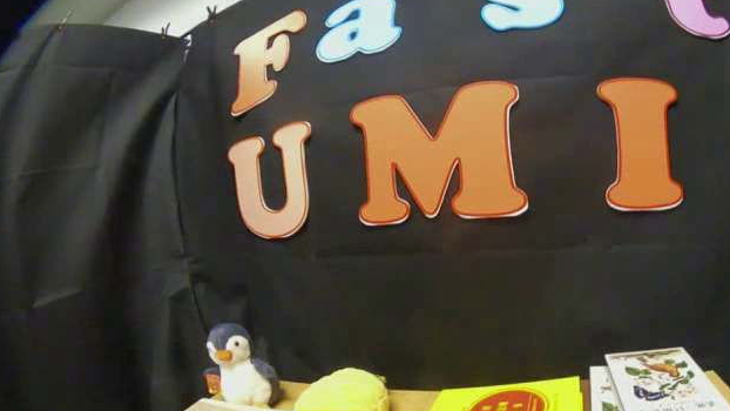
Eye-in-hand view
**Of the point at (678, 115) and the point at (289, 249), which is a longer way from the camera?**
point at (289, 249)

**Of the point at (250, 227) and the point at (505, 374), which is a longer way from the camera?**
point at (250, 227)

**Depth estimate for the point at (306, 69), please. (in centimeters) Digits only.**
94.8

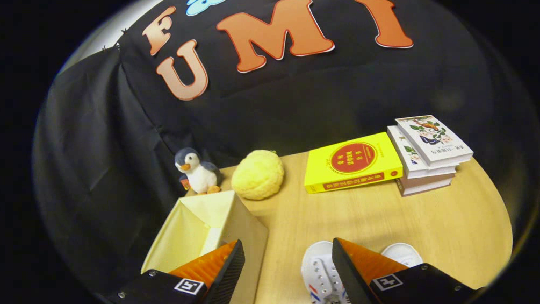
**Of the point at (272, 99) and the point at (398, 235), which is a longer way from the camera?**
point at (272, 99)

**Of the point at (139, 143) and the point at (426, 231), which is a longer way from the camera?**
point at (139, 143)

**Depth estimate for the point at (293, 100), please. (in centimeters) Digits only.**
63.0

